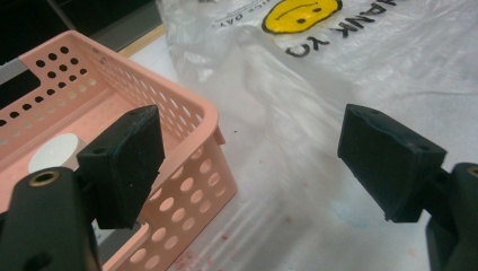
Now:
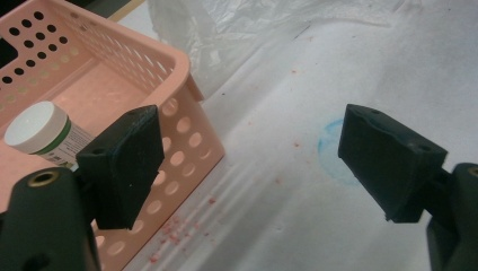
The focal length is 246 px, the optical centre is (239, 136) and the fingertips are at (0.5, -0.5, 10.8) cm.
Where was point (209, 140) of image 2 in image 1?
[225, 178]
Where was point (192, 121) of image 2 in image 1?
[212, 162]
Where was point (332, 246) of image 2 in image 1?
out of view
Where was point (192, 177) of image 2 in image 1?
[207, 214]
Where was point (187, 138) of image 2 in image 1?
[207, 177]
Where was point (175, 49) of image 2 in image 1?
[203, 99]
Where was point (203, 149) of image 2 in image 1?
[219, 187]
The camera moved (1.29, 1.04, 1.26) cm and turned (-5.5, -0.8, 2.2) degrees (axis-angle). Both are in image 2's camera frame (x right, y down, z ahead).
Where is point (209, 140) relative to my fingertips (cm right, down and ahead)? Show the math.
Same point in image 1: (225, 178)
Lens distortion: small
Without the rotation = (225, 178) rotated by (5.5, 0.8, -2.2) degrees = (230, 154)
Disparity in x = 230 - 209 = 21 px
Pixels from centre = 230 - 239 = -9 px
Depth = (focal length × move right - pixels from centre × move ahead) / disparity = (246 × 1.29 - (-9) × 1.26) / 21 = (317.34 - (-11.34)) / 21 = 328.68 / 21 = 15.7 cm
Right of the camera = (x - centre x) × depth / focal length = (209 - 239) × 15.7 / 246 = -1.9 cm
Down from the camera = (y - centre y) × depth / focal length = (140 - 136) × 15.7 / 246 = 0.3 cm
From the fingertips = (right, down, depth) - fingertips = (-1.9, 0.3, 15.7) - (0.5, -0.5, 10.8) = (-2.4, 0.8, 4.9) cm
Would closing now pinch that exact spot? no
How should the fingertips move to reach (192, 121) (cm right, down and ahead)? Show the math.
Same point in image 1: (212, 162)
Lens distortion: small
Without the rotation = (212, 162) rotated by (5.5, 0.8, -2.2) degrees = (216, 139)
Disparity in x = 216 - 192 = 24 px
Pixels from centre = 216 - 239 = -23 px
Depth = (focal length × move right - pixels from centre × move ahead) / disparity = (246 × 1.29 - (-23) × 1.26) / 24 = (317.34 - (-28.98)) / 24 = 346.32 / 24 = 14.4 cm
Right of the camera = (x - centre x) × depth / focal length = (192 - 239) × 14.4 / 246 = -2.8 cm
Down from the camera = (y - centre y) × depth / focal length = (121 - 136) × 14.4 / 246 = -0.9 cm
From the fingertips = (right, down, depth) - fingertips = (-2.8, -0.9, 14.4) - (0.5, -0.5, 10.8) = (-3.3, -0.4, 3.6) cm
Would closing now pinch that exact spot? no
